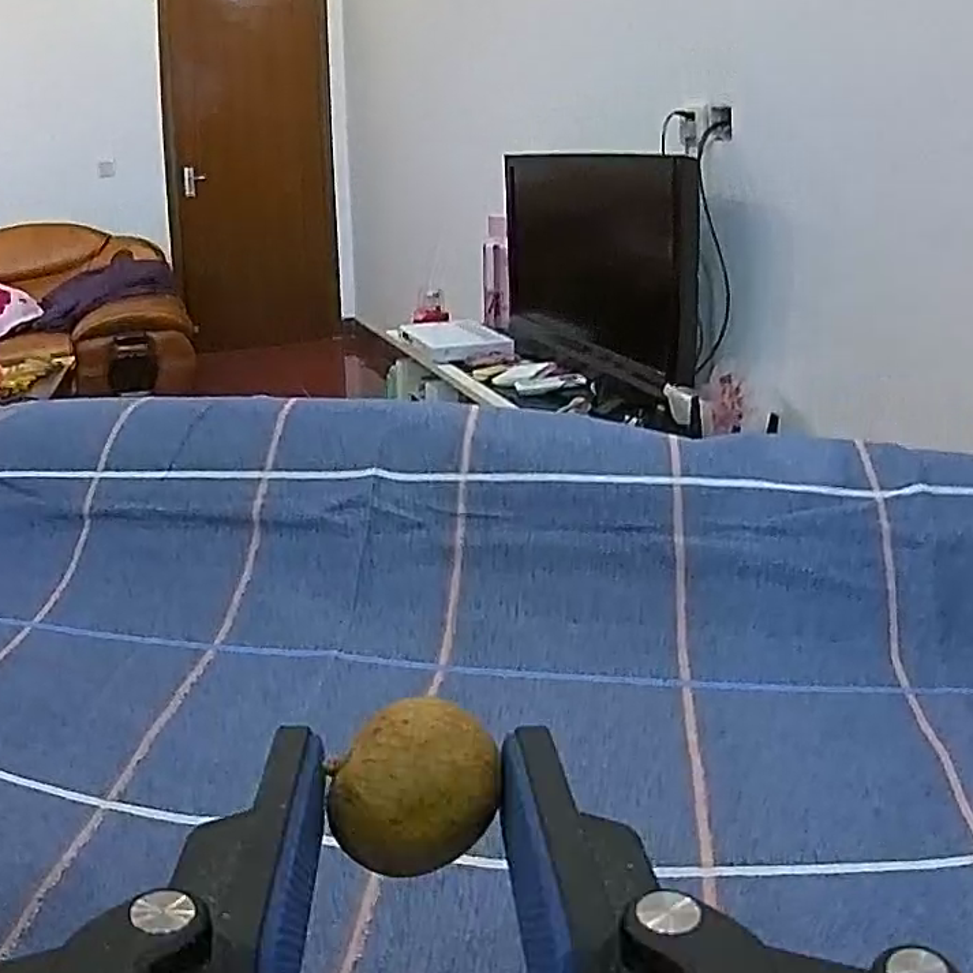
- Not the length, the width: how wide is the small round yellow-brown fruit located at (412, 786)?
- 3cm
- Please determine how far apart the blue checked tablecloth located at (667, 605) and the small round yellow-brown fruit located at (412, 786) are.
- 23cm
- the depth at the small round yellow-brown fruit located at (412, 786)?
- 11cm
